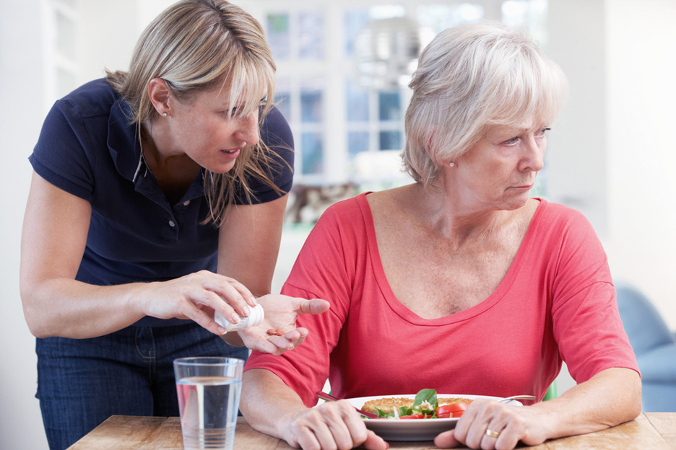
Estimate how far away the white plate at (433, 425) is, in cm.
180.6
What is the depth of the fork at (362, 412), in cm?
191.7
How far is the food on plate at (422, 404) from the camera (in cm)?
186.2
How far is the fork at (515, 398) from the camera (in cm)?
186.5
